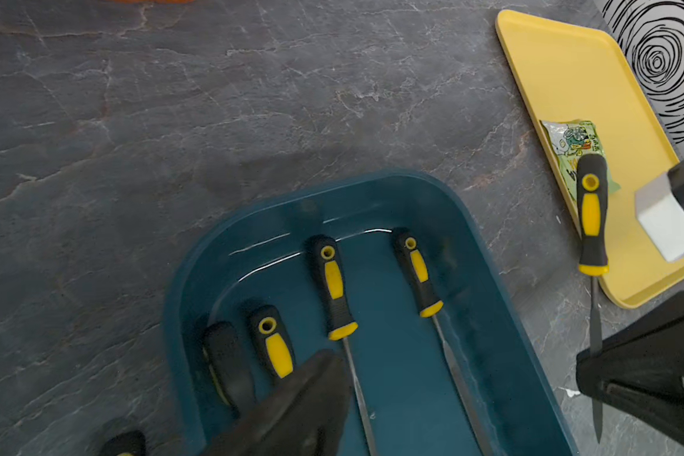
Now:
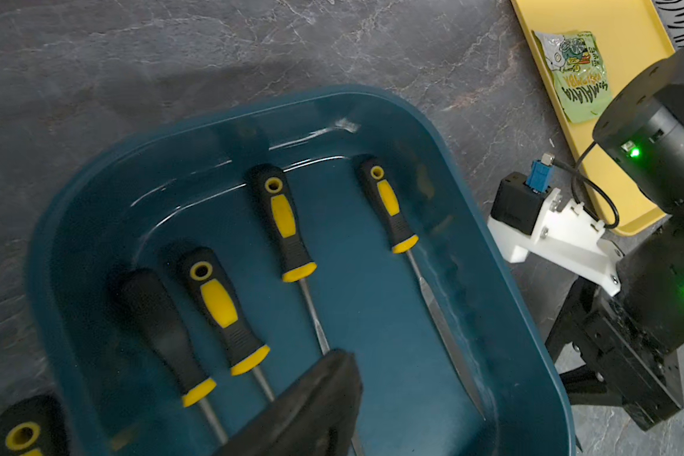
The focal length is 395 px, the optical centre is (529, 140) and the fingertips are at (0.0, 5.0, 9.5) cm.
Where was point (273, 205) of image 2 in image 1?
[326, 270]
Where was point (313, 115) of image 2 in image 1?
[363, 193]
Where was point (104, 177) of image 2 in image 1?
[217, 241]
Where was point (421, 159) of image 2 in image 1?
[448, 232]
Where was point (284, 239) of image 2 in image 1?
[333, 300]
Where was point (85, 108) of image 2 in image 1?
[186, 186]
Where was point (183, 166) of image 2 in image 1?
[259, 236]
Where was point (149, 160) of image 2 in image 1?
[245, 228]
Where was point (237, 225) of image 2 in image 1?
[297, 286]
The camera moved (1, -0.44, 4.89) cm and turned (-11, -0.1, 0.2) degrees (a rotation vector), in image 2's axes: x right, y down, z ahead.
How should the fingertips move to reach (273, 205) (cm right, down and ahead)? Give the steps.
Same point in image 1: (326, 270)
Lens distortion: small
Corrected for the turn = (326, 270) rotated by (11, 0.1, -0.2) degrees = (336, 191)
Disparity in x = 336 − 273 = 63 px
Pixels from centre = 336 − 529 = -193 px
Depth = (focal length × move right − pixels from centre × move ahead) ÷ disparity = (395 × 1 − (-193) × 4.89) ÷ 63 = (395 − (-943.77)) ÷ 63 = 1338.77 ÷ 63 = 21.3 cm
Right of the camera ≈ -13.9 cm
Down from the camera ≈ 3.3 cm
Offset = (right, down, depth) − fingertips = (-13.9, 3.3, 21.3) − (0.0, 5.0, 9.5) = (-13.9, -1.7, 11.8) cm
Between the fingers? no
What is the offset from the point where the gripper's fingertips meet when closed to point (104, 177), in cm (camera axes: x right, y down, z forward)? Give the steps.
Same point in image 1: (217, 241)
Lens distortion: small
Corrected for the turn = (217, 241) rotated by (11, 0.1, -0.2) degrees = (228, 164)
Disparity in x = 228 − 104 = 124 px
Pixels from centre = 228 − 529 = -301 px
Depth = (focal length × move right − pixels from centre × move ahead) ÷ disparity = (395 × 1 − (-301) × 4.89) ÷ 124 = (395 − (-1471.89)) ÷ 124 = 1866.89 ÷ 124 = 15.1 cm
Right of the camera = (x − centre x) × depth ÷ focal length = (104 − 529) × 15.1 ÷ 395 = -16.2 cm
Down from the camera = (y − centre y) × depth ÷ focal length = (177 − 140) × 15.1 ÷ 395 = 1.4 cm
Offset = (right, down, depth) − fingertips = (-16.2, 1.4, 15.1) − (0.0, 5.0, 9.5) = (-16.2, -3.6, 5.6) cm
Between the fingers? no
